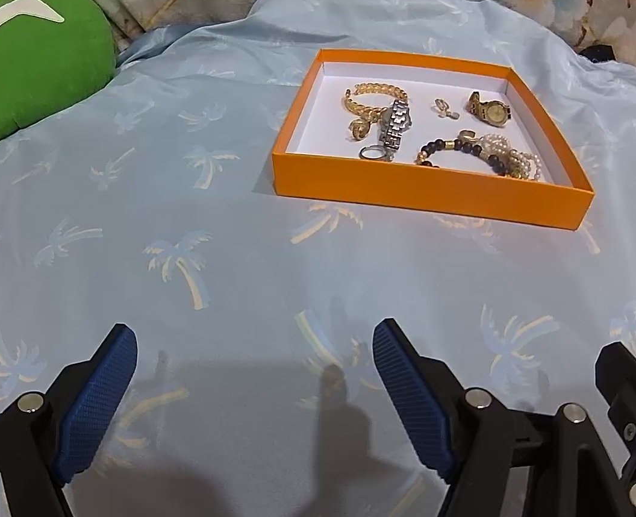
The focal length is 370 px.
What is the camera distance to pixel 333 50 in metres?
0.33

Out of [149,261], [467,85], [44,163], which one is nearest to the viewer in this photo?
[149,261]

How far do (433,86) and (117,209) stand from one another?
31.2 centimetres

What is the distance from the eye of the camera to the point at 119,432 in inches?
4.84

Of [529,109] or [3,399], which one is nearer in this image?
[3,399]

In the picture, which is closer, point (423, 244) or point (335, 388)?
point (335, 388)

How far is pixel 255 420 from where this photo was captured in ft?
0.44

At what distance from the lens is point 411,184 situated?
0.665 ft

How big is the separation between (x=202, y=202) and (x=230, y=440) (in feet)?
0.48

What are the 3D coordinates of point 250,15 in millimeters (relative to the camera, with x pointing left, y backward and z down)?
(72, -378, -297)

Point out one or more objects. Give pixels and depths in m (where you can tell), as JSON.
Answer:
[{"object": "gold watch", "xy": [489, 109], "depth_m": 0.278}, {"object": "gold chain bracelet", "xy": [372, 97]}, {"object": "black bead bracelet", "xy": [462, 148]}, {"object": "orange tray", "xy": [427, 196], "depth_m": 0.206}, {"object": "green cushion", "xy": [3, 65], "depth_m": 0.282}, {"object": "silver watch", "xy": [395, 122], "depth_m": 0.254}]

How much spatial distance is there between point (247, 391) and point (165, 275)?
0.259ft

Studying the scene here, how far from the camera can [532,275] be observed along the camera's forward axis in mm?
180

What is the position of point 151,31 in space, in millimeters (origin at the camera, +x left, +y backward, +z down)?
(235, -430, -336)

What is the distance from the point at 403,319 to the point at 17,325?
20.1cm

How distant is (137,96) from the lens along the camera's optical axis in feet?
1.08

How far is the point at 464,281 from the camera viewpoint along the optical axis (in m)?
0.18

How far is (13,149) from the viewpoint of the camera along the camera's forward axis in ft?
0.94
